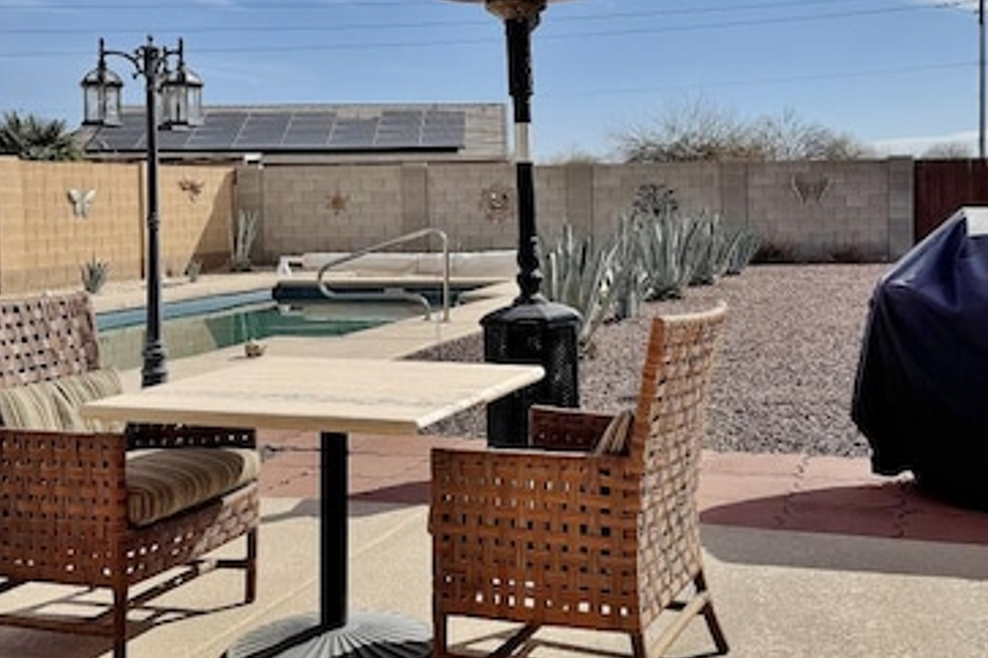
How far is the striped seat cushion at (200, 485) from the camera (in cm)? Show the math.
Opposite edges: (125, 485), (259, 477)
Actual size ≈ 40.3 cm
Size in pixels = √((259 − 125)² + (485 − 477)²) = 134 px
Focal length ≈ 1230 px
Depth = focal length × actual size ÷ size in pixels = 1230 × 40.3 ÷ 134 = 369.9 cm
